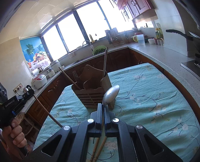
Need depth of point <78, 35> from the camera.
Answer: Its depth is about 171.7 centimetres.
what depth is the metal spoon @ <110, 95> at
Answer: 11.0 centimetres from the camera.
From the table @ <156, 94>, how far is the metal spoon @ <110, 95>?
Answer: I get 25.2 centimetres.
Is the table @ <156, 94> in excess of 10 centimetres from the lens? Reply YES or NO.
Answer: YES.
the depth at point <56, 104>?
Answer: The depth is 46.6 centimetres.
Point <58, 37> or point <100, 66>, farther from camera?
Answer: Point <58, 37>, I'd say.
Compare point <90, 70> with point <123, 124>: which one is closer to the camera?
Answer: I'd say point <123, 124>.
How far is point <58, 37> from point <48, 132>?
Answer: It comes to 241.8 centimetres.
